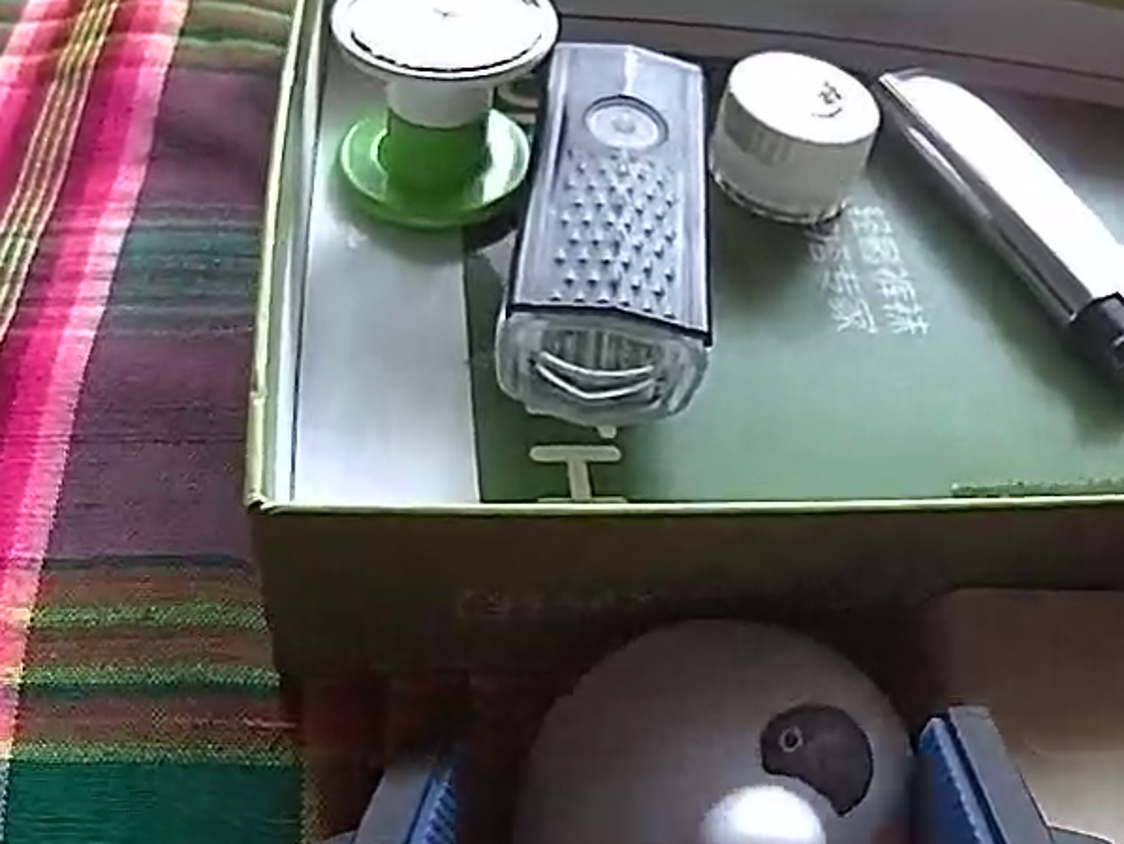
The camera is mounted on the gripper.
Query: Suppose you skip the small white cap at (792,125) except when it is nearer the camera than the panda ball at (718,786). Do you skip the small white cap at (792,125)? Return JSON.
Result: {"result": "yes"}
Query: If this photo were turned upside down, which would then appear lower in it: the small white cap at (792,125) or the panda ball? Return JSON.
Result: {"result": "the small white cap"}
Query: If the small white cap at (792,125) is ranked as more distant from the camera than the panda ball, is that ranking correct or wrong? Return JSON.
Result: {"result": "correct"}
